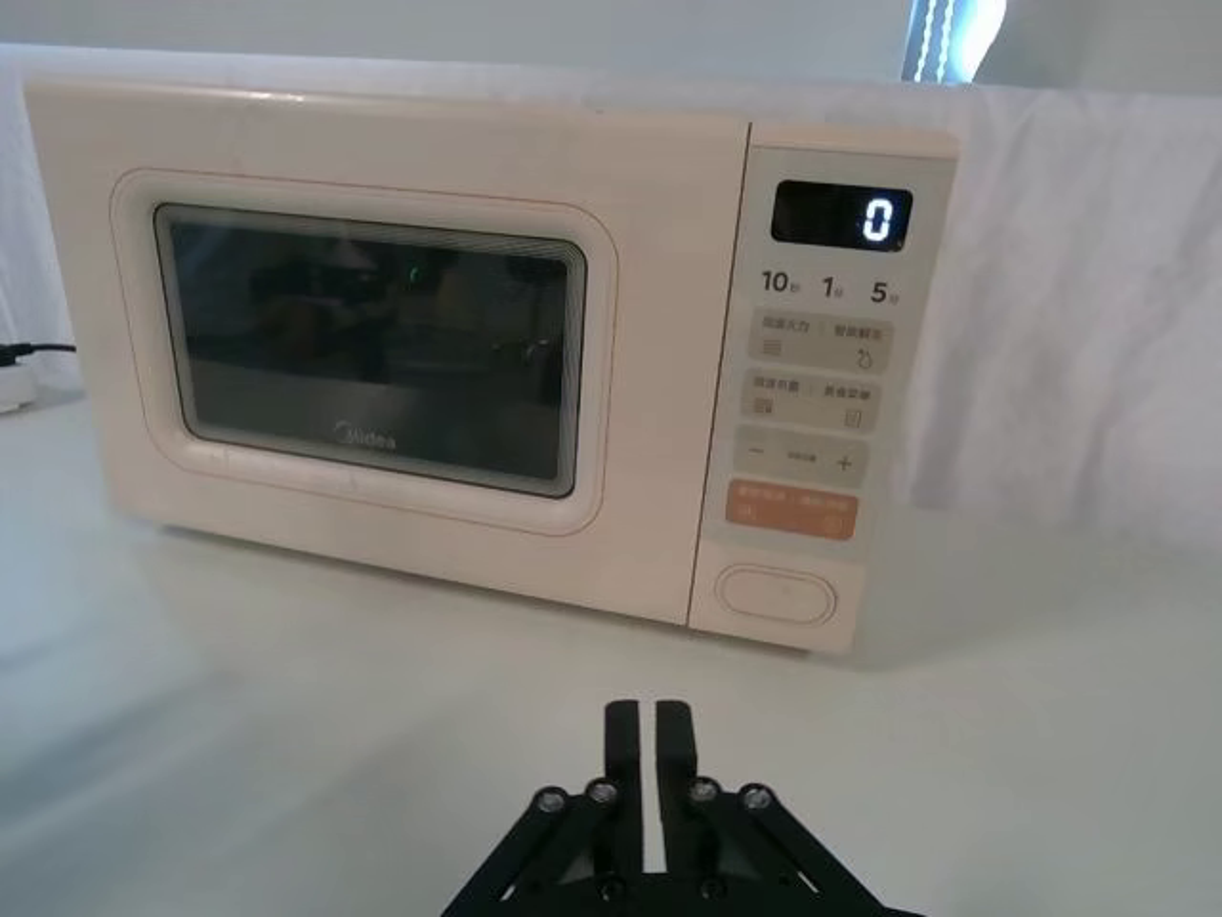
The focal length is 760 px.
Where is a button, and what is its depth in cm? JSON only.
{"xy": [749, 591], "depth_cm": 36.6}
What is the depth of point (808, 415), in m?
0.328
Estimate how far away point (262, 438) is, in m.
0.407
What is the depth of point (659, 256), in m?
0.319
